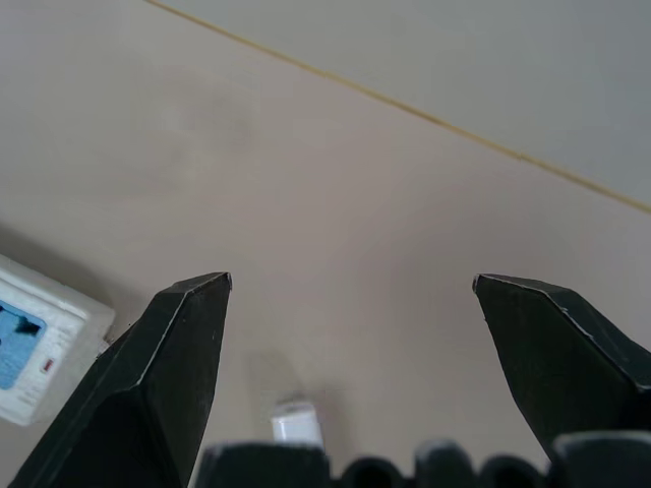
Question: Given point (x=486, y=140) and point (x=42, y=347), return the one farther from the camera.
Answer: Point (x=486, y=140)

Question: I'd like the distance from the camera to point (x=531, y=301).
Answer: 0.079 metres

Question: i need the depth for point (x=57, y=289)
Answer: 0.207 metres

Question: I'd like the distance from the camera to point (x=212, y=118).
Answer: 0.267 metres

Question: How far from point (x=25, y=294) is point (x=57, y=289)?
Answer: 0.015 metres

